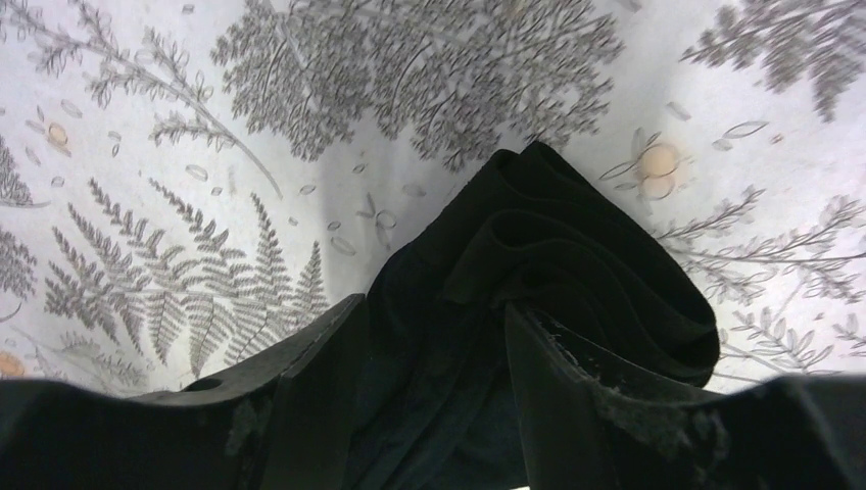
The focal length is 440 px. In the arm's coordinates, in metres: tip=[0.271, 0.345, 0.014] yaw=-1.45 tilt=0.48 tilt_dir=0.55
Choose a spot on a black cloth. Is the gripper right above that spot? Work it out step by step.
Black cloth: pixel (530, 242)
Going straight down, the gripper lands at: (434, 304)
Offset right in the picture ≈ 0.029 m
Offset up in the picture ≈ 0.026 m
Picture right, in the arm's axes = (cos(yaw), sin(yaw)) = (cos(-1.45), sin(-1.45)) = (0.121, -0.993)
Picture up, in the arm's axes = (-sin(yaw), cos(yaw)) = (0.993, 0.121)
Move = offset right * picture right + offset up * picture up = 0.029 * (0.121, -0.993) + 0.026 * (0.993, 0.121) = (0.029, -0.026) m
New position = tip + move = (0.271, 0.345) + (0.029, -0.026) = (0.300, 0.319) m
Length of the move = sqrt(0.029^2 + (-0.026)^2) = 0.039 m
Lined up (within 0.02 m)? 0.039 >= 0.02, so no
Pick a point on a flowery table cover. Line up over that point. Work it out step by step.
Flowery table cover: pixel (244, 140)
Going straight down, the gripper lands at: (434, 304)
Offset right in the picture ≈ -0.068 m
Offset up in the picture ≈ 0.051 m
Picture right, in the arm's axes = (cos(yaw), sin(yaw)) = (cos(-1.45), sin(-1.45)) = (0.121, -0.993)
Picture up, in the arm's axes = (-sin(yaw), cos(yaw)) = (0.993, 0.121)
Move = offset right * picture right + offset up * picture up = -0.068 * (0.121, -0.993) + 0.051 * (0.993, 0.121) = (0.042, 0.074) m
New position = tip + move = (0.271, 0.345) + (0.042, 0.074) = (0.313, 0.419) m
Length of the move = sqrt(0.042^2 + 0.074^2) = 0.085 m
Already lined up (within 0.02 m)? 0.085 >= 0.02, so no
